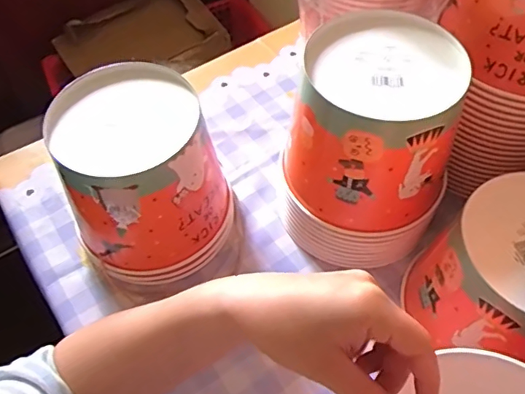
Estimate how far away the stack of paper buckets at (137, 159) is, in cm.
48.5
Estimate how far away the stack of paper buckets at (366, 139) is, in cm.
47.8
